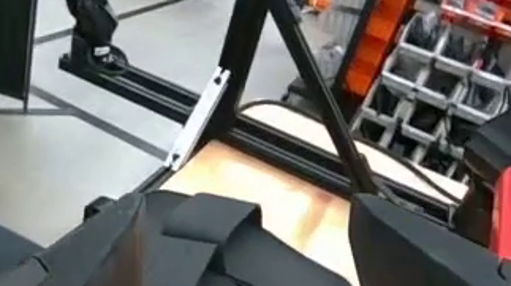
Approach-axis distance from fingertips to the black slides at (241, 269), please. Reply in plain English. The approach-axis offset between the TCP and the black slides at (241, 269) is 0.313 m.
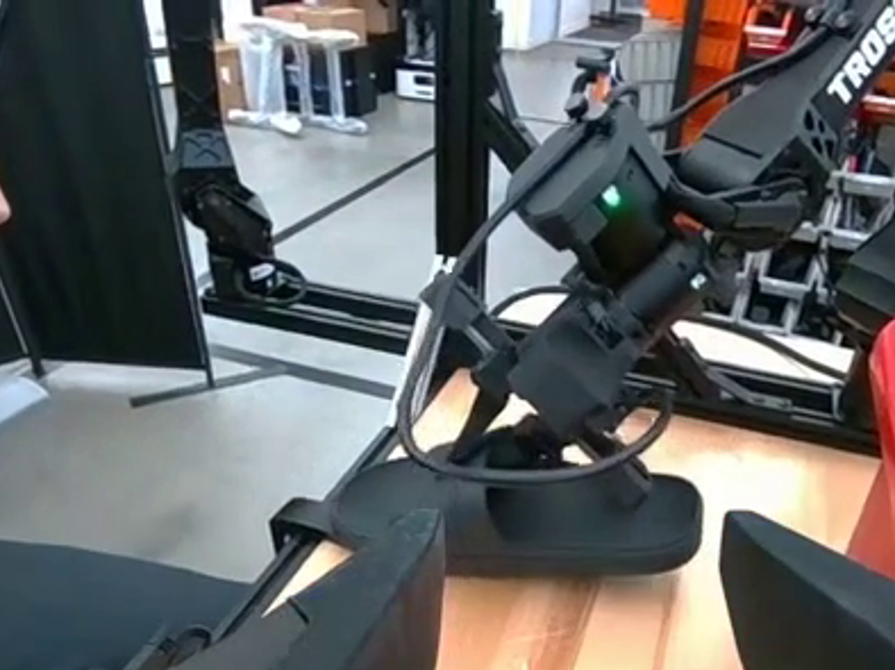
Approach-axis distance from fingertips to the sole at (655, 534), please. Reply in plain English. The approach-axis offset between the TCP and the sole at (655, 534) is 0.291 m.
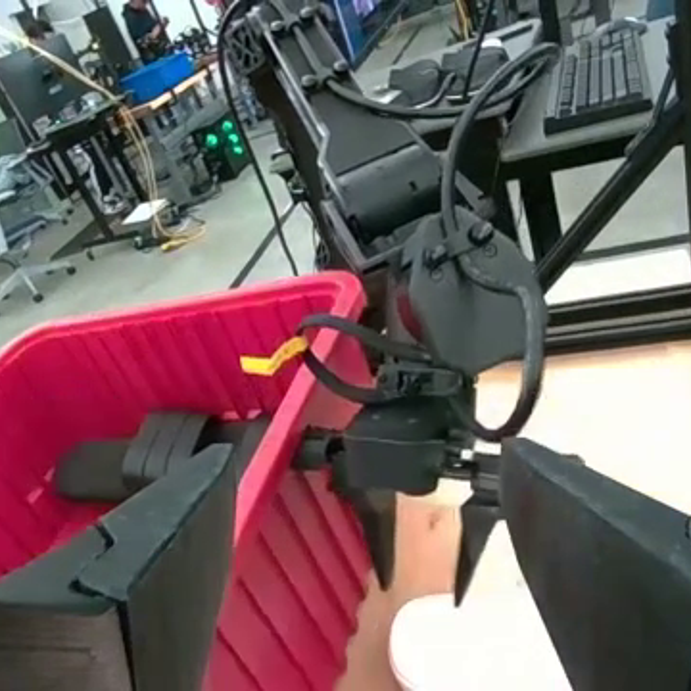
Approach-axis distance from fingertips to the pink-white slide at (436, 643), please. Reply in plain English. The approach-axis offset between the TCP and the pink-white slide at (436, 643) is 0.232 m.
